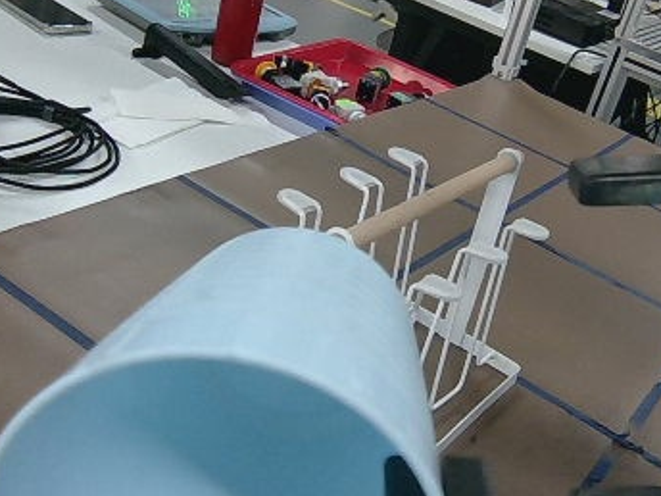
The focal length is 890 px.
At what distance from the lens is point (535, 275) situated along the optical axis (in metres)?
0.873

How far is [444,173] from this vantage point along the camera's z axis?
1.033 metres

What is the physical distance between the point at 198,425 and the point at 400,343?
52 millimetres

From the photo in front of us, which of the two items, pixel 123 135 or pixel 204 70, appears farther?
pixel 204 70

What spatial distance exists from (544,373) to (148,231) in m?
0.358

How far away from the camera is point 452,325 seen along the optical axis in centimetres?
73.3

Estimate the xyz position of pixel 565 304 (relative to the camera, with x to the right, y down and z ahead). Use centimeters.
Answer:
(22.3, 5.4, 83.8)

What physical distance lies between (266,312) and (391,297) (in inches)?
1.85

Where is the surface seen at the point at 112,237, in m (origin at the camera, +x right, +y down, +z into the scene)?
(-0.183, -0.009, 0.763)

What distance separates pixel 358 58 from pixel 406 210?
3.233 ft

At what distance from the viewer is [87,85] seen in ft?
3.928

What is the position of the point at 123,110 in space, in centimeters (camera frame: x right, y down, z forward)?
(-26.3, -17.6, 114.5)

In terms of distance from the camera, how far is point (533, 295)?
839 mm

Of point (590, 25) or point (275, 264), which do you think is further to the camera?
point (590, 25)

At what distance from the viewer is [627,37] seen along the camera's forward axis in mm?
1853

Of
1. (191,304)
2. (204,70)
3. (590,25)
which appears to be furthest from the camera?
(590,25)

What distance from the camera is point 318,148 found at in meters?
1.010

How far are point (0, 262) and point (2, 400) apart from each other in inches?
6.12

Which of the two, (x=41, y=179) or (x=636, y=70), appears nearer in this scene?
(x=41, y=179)

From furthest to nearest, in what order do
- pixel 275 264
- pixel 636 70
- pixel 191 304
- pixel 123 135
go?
1. pixel 636 70
2. pixel 123 135
3. pixel 275 264
4. pixel 191 304

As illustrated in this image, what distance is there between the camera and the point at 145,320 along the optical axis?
15.3 cm

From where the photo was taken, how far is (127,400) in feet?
0.580

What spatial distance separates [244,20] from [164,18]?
0.145 meters
